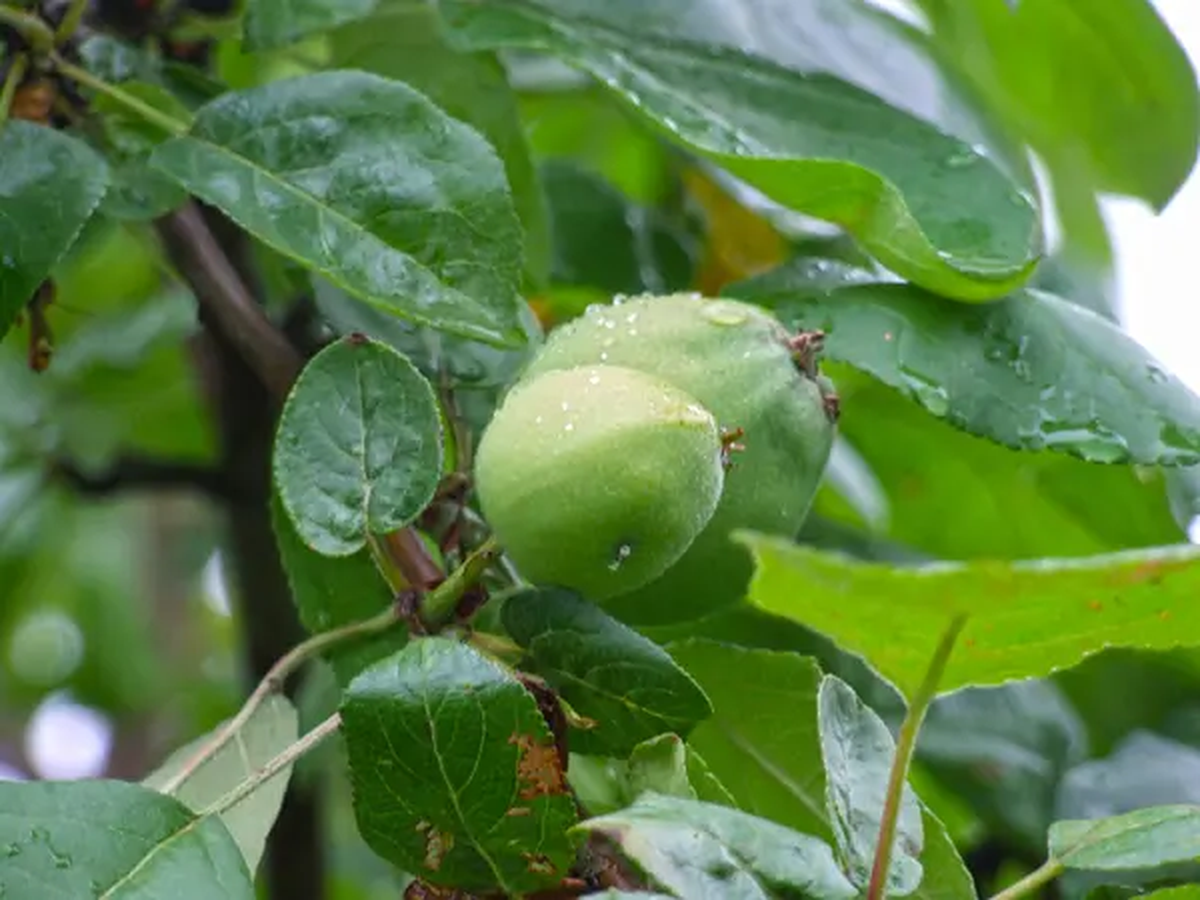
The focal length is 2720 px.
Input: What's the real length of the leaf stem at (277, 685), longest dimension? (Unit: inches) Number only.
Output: 1.6
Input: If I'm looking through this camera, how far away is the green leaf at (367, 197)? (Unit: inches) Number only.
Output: 15.7
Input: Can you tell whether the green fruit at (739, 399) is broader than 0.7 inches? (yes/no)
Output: yes
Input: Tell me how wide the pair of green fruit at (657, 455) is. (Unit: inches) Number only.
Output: 1.9
